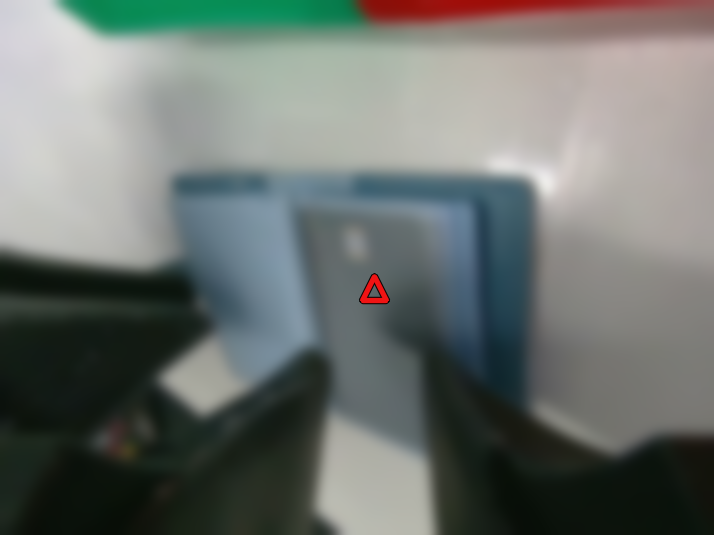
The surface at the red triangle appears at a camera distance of 155 mm.
